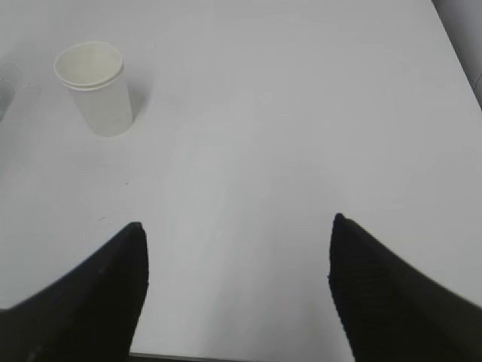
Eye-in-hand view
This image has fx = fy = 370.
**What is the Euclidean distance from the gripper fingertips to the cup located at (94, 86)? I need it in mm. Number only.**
319

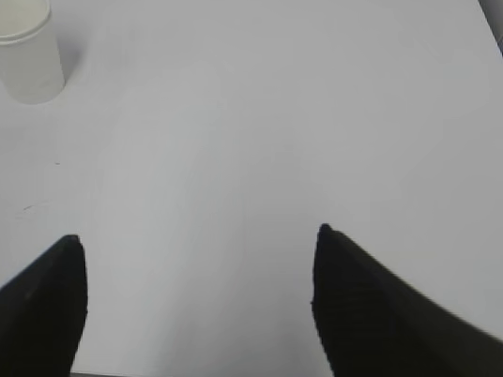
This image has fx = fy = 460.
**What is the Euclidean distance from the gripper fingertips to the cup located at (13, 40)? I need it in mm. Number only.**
318

